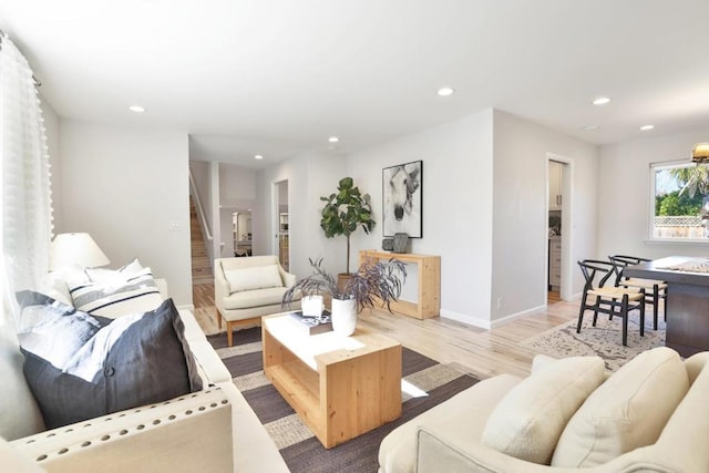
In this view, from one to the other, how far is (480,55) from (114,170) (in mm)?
4079

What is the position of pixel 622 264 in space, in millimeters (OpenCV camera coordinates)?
(3492, 361, 4297)

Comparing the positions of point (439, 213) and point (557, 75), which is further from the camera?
point (439, 213)

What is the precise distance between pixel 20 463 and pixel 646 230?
20.9 ft

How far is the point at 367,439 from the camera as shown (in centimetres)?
179

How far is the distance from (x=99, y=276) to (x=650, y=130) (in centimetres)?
619

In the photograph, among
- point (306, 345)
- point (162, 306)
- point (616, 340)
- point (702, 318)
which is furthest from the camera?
point (616, 340)

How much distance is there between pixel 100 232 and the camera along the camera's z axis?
3.84 metres

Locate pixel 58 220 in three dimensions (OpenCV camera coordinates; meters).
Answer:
(-3.19, -0.17, 3.54)

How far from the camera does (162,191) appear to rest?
13.5 feet

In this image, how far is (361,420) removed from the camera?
1829 millimetres

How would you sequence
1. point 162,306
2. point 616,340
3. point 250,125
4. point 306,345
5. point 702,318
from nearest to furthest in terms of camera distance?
point 162,306
point 306,345
point 702,318
point 616,340
point 250,125

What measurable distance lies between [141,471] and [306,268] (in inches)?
185

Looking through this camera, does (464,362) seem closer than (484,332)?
Yes

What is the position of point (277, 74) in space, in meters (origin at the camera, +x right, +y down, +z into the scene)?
(-0.61, -1.29, 2.62)

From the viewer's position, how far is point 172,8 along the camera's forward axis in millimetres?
1811

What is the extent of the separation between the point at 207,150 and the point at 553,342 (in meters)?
5.31

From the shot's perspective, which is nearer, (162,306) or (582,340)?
(162,306)

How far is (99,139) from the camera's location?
12.5 feet

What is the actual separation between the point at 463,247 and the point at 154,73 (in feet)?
11.2

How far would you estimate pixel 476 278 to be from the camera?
3695 mm

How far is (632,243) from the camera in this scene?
487 centimetres

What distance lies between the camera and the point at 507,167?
144 inches
